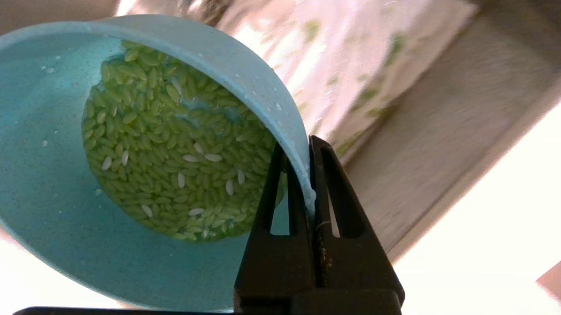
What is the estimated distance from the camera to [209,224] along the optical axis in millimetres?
172

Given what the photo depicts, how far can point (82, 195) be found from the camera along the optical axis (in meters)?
0.162

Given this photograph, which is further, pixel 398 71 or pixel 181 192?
pixel 398 71

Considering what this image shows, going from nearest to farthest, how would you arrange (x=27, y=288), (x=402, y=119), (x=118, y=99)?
(x=118, y=99), (x=27, y=288), (x=402, y=119)

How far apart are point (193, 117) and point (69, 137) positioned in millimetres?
66

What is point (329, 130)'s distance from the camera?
405 millimetres

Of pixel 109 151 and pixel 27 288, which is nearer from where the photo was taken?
pixel 109 151

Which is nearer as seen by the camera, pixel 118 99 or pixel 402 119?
pixel 118 99

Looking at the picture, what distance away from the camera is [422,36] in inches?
14.73

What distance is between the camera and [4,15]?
0.223m

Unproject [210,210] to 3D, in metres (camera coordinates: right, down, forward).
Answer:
(-0.039, 0.029, 0.168)

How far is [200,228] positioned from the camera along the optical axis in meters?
0.174

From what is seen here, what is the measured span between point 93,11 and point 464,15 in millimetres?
400

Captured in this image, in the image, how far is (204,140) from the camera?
0.510 ft

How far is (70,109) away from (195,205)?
7.9 centimetres

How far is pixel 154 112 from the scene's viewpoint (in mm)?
151

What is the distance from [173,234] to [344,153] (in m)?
0.285

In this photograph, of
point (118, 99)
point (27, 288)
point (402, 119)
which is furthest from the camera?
point (402, 119)

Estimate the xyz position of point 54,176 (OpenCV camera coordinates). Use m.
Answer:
(-0.115, 0.010, 0.150)

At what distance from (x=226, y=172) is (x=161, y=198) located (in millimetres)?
42

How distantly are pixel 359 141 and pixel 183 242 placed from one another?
296 mm

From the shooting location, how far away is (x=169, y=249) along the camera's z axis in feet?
0.577

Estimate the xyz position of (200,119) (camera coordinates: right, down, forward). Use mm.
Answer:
(-40, -19, 150)
